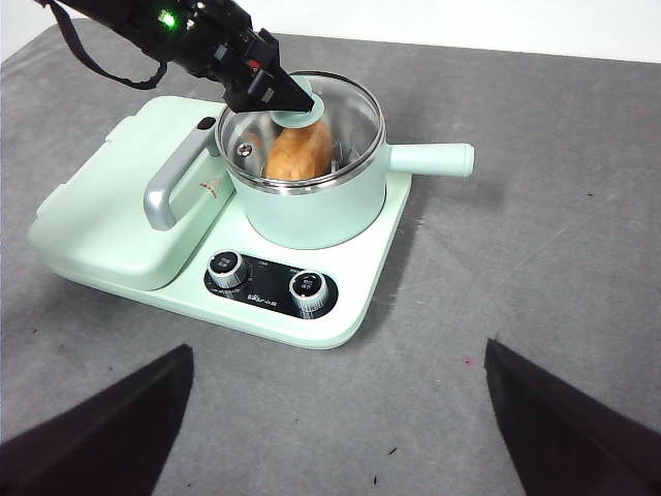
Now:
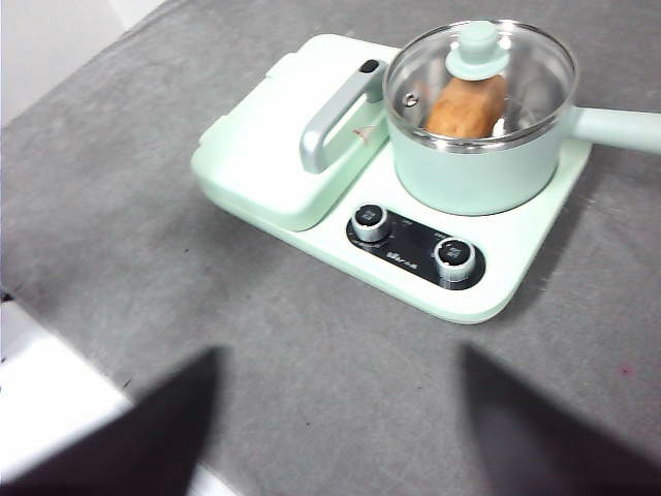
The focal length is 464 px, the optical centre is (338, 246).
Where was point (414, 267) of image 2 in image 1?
[274, 304]
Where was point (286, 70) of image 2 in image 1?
[125, 133]
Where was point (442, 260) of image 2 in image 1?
[298, 293]
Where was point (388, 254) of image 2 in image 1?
[249, 297]
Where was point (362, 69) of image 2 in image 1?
[198, 127]
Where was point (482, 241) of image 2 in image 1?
[331, 269]
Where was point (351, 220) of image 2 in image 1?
[208, 270]
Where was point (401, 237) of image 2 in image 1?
[259, 278]
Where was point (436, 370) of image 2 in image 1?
[310, 399]
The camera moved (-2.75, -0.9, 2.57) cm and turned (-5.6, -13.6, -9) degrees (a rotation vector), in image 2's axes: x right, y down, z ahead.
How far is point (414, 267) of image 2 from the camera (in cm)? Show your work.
Match in image 1: (274, 304)
Lens distortion: small
Corrected for the turn = (274, 304) rotated by (5.6, 13.6, 9) degrees = (380, 256)
Shift in x = 380 − 414 = -34 px
Pixels from centre = 380 − 338 = 42 px
Depth = (focal length × move right − pixels from centre × move ahead) / shift = (464 × (-2.75) − 42 × 2.57) / (-34) = (-1276 − 107.94) / (-34) = -1383.94 / (-34) = 40.7 cm
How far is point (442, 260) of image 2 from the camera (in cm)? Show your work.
Match in image 1: (298, 293)
Lens distortion: small
Corrected for the turn = (298, 293) rotated by (5.6, 13.6, 9) degrees = (405, 249)
Shift in x = 405 − 442 = -37 px
Pixels from centre = 405 − 338 = 67 px
Depth = (focal length × move right − pixels from centre × move ahead) / shift = (464 × (-2.75) − 67 × 2.57) / (-37) = (-1276 − 172.19) / (-37) = -1448.19 / (-37) = 39.1 cm
